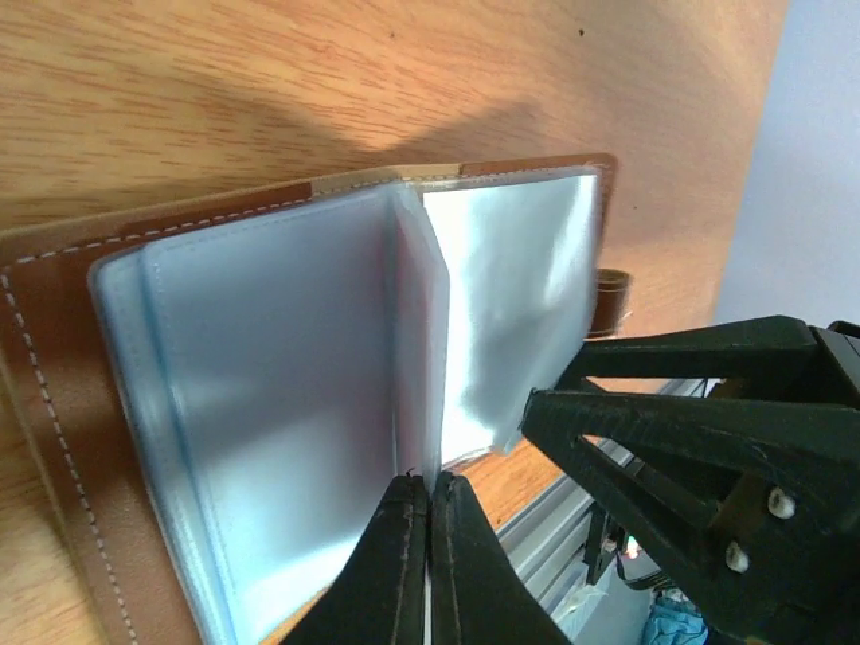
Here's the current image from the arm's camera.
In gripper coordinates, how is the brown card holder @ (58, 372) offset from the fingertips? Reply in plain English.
5.7 centimetres to the left, 3.0 centimetres up and 0.4 centimetres back, gripper frame.
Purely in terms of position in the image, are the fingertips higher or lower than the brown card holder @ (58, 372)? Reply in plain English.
In the image, the fingertips appear lower than the brown card holder @ (58, 372).
